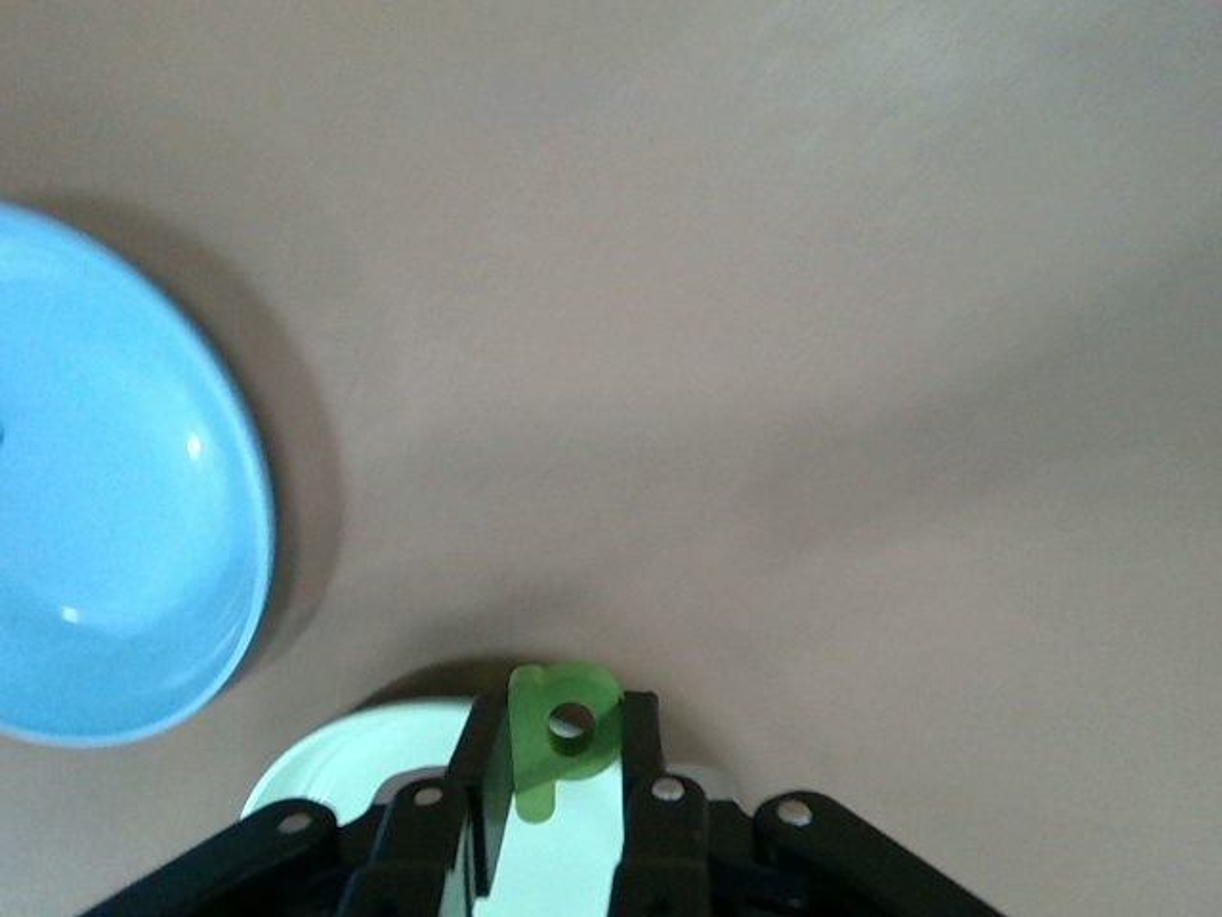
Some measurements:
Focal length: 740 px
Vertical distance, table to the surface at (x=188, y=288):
0.0 centimeters
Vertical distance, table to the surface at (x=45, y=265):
2.0 centimeters
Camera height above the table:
24.1 centimeters
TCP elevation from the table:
10.1 centimeters
